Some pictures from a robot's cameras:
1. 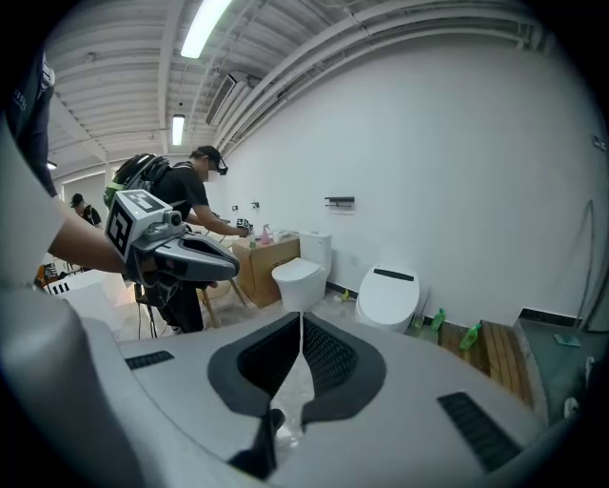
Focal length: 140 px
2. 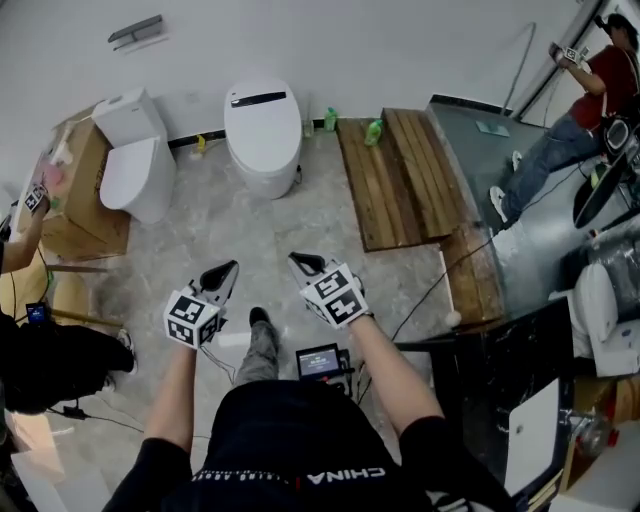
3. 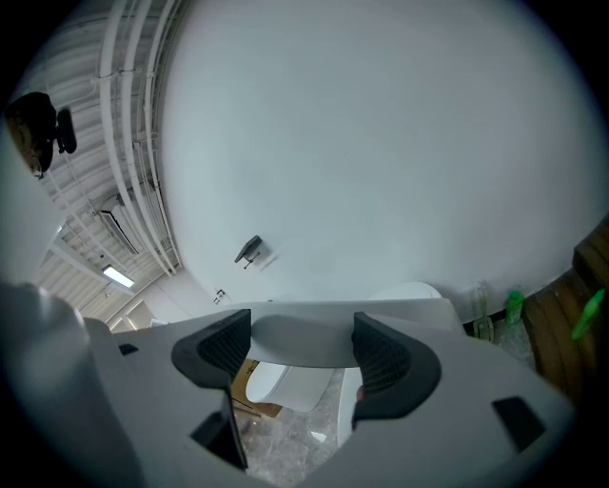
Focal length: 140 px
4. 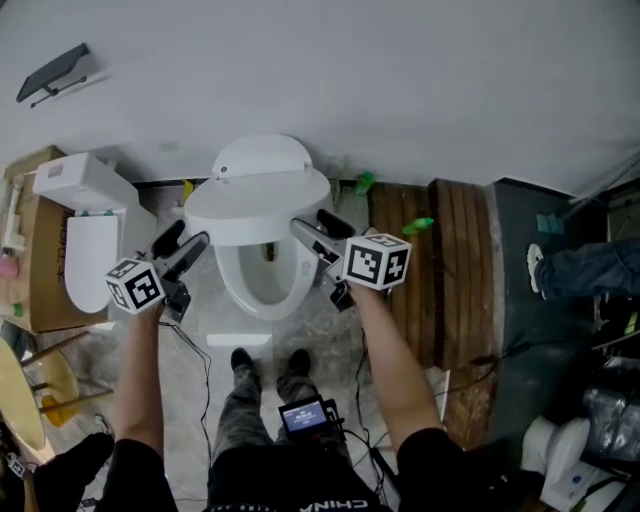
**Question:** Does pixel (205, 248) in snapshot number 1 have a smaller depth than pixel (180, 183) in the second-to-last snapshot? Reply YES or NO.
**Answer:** YES

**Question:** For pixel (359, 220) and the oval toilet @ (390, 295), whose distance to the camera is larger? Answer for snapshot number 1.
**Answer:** Pixel (359, 220)

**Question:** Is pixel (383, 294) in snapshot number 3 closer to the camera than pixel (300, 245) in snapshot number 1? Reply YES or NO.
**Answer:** YES

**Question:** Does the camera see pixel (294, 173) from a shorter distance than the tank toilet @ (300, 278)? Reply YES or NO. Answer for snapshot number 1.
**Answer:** NO

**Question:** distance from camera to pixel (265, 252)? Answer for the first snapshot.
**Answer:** About 4.4ft

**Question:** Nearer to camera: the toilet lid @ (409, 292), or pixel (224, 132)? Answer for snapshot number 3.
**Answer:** The toilet lid @ (409, 292)

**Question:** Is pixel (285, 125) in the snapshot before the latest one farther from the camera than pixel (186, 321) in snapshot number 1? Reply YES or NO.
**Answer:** NO

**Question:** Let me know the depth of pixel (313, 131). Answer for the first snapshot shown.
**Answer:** About 4.7ft

